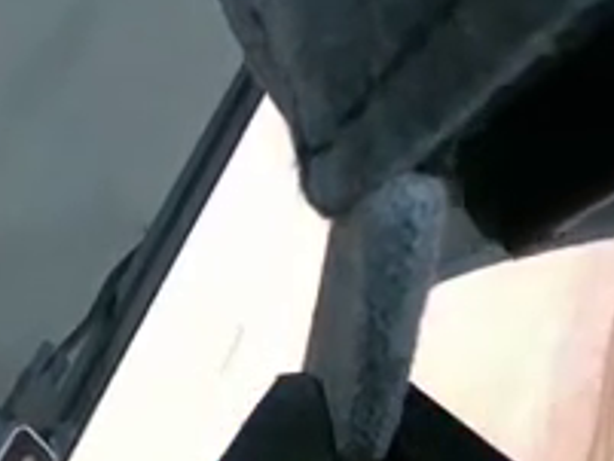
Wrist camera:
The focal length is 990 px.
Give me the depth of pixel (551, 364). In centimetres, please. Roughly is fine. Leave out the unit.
45
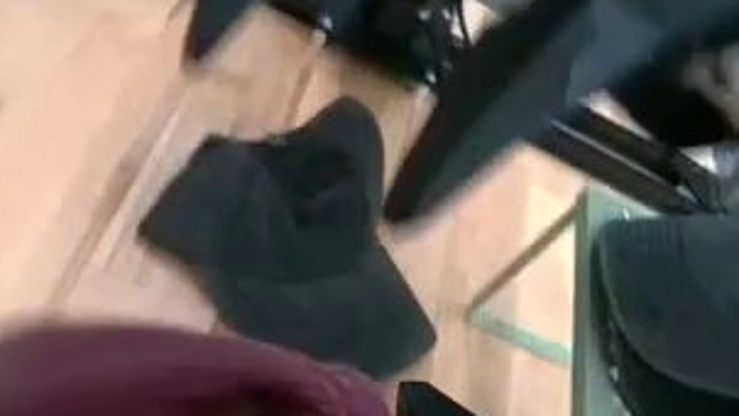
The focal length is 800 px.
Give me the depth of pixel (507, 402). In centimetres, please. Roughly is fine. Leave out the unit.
58
